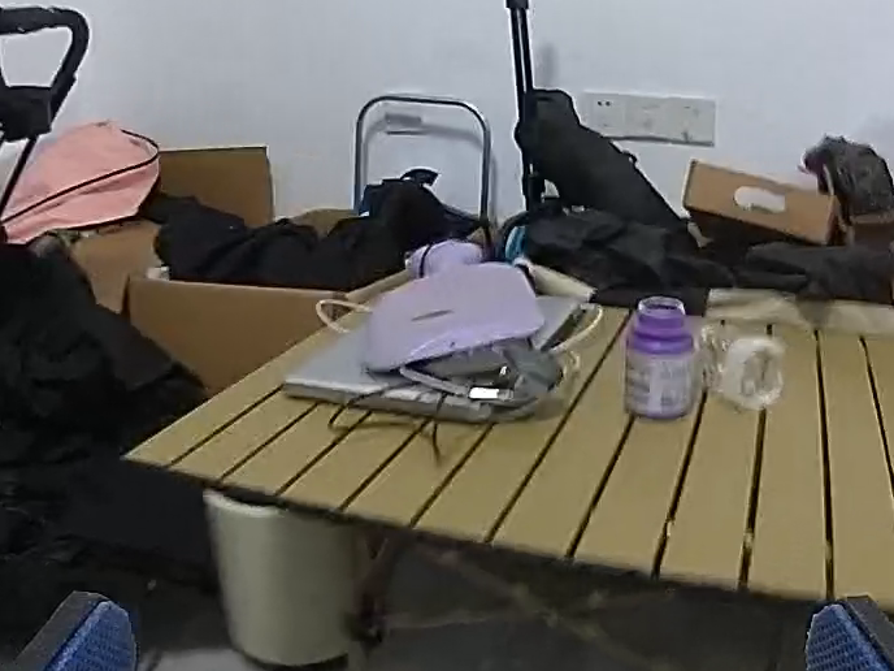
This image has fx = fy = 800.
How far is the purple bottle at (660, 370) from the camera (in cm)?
70.1
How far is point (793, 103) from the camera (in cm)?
129.2
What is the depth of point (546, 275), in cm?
112.2
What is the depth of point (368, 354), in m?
0.78
